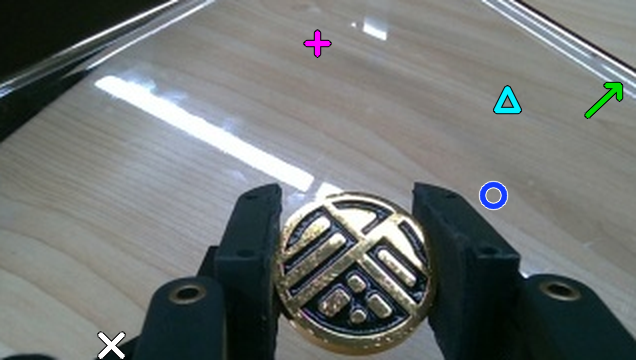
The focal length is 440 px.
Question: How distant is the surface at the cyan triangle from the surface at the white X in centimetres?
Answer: 19.3

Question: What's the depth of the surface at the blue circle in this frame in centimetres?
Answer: 17.5

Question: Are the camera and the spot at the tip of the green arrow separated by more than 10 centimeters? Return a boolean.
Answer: true

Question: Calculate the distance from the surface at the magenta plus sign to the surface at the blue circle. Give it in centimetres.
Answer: 11.5

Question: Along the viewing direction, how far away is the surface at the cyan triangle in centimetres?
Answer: 20.6

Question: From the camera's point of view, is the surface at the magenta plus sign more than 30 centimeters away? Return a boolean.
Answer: false

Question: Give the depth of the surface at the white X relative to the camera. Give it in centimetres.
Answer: 13.7

